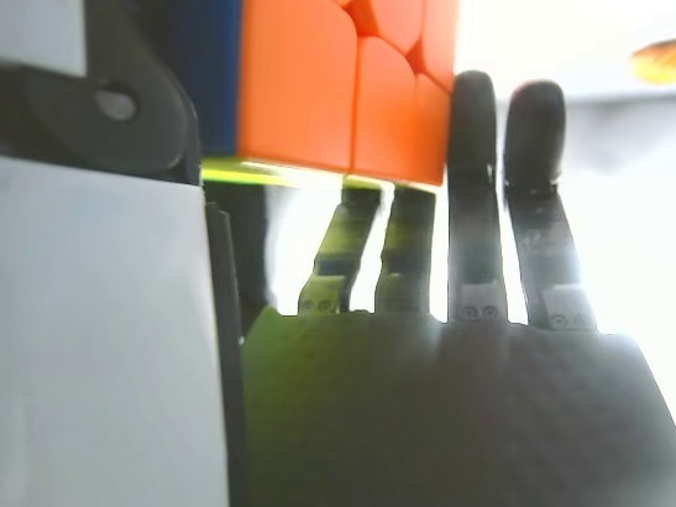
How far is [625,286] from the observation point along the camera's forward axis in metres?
0.313

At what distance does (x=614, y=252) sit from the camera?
316mm

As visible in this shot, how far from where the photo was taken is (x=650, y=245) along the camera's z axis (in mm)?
301

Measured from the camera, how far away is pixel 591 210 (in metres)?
0.324

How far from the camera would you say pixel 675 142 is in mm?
284

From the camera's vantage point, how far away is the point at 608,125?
1.019 ft

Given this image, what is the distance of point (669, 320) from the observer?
0.974 ft

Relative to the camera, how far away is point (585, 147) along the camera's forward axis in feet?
1.060
